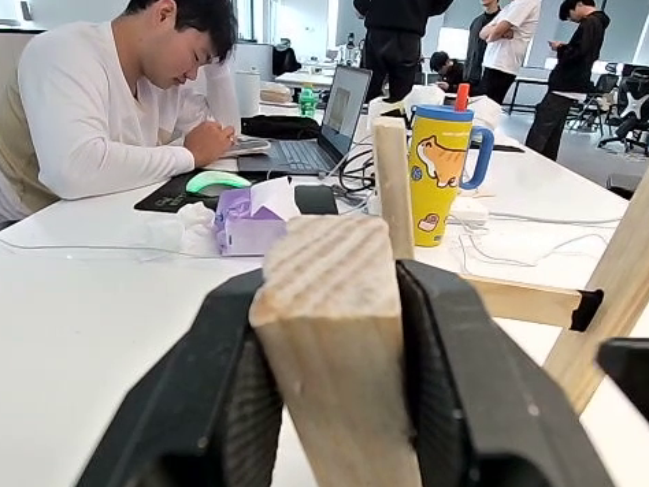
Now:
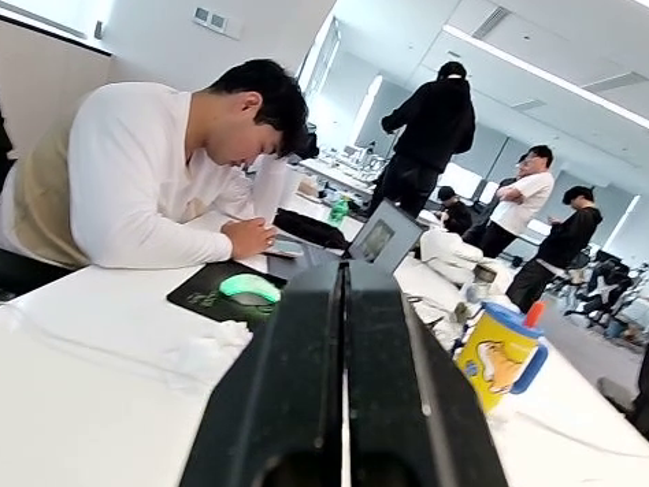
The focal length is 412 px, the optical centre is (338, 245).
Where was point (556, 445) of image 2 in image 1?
[540, 229]
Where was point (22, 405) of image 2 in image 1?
[7, 294]
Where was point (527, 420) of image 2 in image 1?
[508, 218]
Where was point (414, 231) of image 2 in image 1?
[365, 81]
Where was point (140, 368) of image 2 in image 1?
[111, 254]
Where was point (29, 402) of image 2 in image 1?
[12, 292]
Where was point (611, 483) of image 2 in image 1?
[597, 245]
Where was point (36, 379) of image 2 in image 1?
[17, 277]
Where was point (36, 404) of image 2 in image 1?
[19, 291]
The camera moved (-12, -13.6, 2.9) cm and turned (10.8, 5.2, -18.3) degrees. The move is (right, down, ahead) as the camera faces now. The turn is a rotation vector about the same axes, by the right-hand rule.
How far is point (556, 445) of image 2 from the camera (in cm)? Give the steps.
In image 1: (540, 229)
Lens distortion: small
Without the rotation = (540, 229) rotated by (-10.8, -5.2, 18.3) degrees = (483, 363)
Shift in y = 363 - 445 = -82 px
Pixels from centre = 363 - 245 = 118 px
Depth = (focal length * move down - pixels from centre * move ahead) / shift = (412 * (-13.6) - 118 * 2.9) / (-82) = (-5603.2 - 342.2) / (-82) = -5945.4 / (-82) = 72.5 cm
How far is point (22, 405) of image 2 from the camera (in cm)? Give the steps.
In image 1: (7, 294)
Lens distortion: small
Without the rotation = (7, 294) rotated by (-10.8, -5.2, 18.3) degrees = (-77, 256)
Shift in y = 256 - 405 = -149 px
Pixels from centre = 256 - 245 = 11 px
Depth = (focal length * move down - pixels from centre * move ahead) / shift = (412 * (-13.6) - 11 * 2.9) / (-149) = (-5603.2 - 31.9) / (-149) = -5635.1 / (-149) = 37.8 cm
